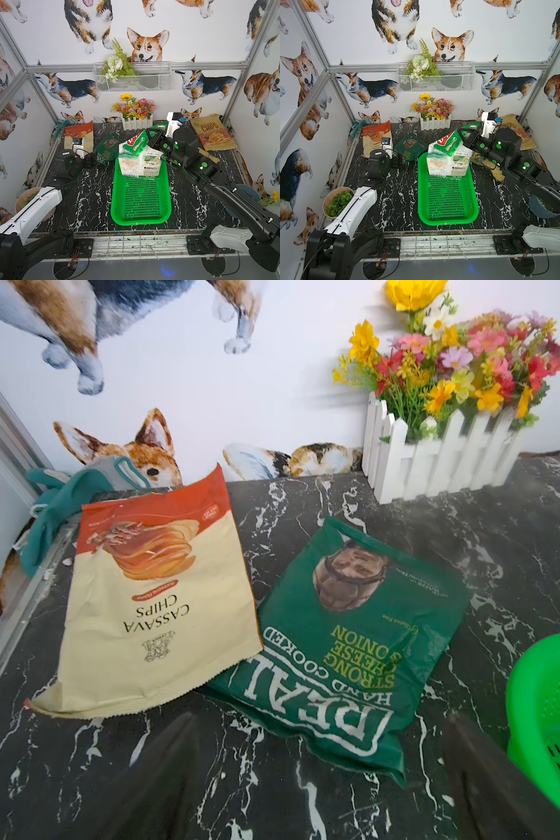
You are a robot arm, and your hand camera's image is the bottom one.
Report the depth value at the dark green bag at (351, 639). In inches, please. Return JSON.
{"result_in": 11.3}

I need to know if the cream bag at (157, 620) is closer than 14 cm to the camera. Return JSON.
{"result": false}

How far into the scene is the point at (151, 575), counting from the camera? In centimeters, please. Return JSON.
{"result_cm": 38.3}

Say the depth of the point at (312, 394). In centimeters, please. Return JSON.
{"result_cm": 43.0}

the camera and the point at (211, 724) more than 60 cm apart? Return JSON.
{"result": false}

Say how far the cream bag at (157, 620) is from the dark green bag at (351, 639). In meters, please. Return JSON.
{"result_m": 0.201}

